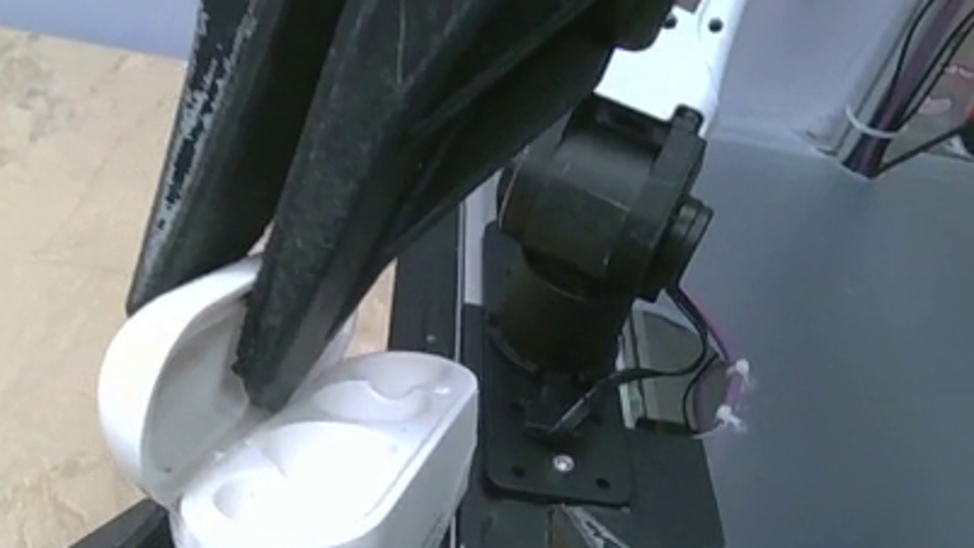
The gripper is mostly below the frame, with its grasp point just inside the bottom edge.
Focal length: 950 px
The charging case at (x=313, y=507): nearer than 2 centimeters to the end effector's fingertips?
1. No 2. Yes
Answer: 1
